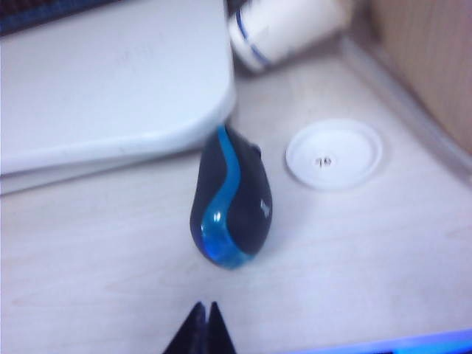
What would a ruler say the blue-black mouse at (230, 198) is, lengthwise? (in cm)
Approximately 8.2cm
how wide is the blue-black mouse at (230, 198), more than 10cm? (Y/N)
N
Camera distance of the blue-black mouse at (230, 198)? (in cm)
Approximately 18.3cm
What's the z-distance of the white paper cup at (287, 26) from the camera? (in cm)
Approximately 29.0cm
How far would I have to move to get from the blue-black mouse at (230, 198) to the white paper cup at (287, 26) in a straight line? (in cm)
Approximately 18.3cm
